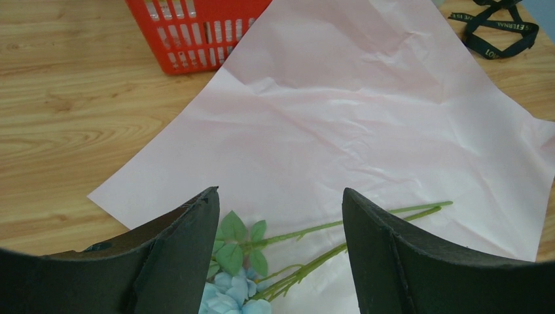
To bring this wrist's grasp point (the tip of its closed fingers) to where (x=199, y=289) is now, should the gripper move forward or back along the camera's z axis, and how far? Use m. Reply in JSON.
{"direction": "back", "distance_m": 0.036}

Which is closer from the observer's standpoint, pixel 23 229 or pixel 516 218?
pixel 23 229

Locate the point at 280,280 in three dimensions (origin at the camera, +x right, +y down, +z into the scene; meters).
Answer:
(-0.003, 0.150, 0.351)

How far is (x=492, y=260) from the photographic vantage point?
0.06m

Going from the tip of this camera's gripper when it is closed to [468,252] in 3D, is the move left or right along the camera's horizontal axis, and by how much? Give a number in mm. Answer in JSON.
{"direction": "right", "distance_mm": 50}

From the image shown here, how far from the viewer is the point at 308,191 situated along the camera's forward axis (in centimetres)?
40.5

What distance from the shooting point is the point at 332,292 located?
13.90 inches

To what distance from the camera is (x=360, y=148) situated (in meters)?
0.45

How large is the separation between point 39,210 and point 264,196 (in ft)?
0.92

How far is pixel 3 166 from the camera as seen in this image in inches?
14.28

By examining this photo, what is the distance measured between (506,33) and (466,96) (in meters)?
0.27

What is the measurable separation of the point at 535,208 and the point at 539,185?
4.7cm

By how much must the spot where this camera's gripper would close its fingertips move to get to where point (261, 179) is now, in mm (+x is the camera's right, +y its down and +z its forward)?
(-29, 11, 255)

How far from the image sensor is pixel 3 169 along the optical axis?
361 mm

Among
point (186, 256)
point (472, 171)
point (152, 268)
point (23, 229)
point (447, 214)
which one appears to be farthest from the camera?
point (472, 171)

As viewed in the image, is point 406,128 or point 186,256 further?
point 406,128

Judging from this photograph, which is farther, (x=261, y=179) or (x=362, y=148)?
(x=362, y=148)

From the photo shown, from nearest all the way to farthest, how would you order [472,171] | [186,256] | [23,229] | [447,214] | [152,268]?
[152,268]
[186,256]
[23,229]
[447,214]
[472,171]

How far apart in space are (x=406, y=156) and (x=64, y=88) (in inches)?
21.19

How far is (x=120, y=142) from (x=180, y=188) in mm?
111

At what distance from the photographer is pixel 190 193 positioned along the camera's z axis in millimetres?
382

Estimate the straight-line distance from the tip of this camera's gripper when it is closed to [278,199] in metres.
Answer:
0.25

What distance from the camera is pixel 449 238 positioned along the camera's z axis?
40.7 cm

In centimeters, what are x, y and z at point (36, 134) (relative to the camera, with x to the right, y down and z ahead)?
(-34.1, -3.5, 38.6)

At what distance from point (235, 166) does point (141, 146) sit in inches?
5.38

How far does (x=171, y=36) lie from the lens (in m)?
0.38

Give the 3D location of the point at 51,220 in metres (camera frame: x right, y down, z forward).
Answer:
(-0.285, 0.075, 0.344)
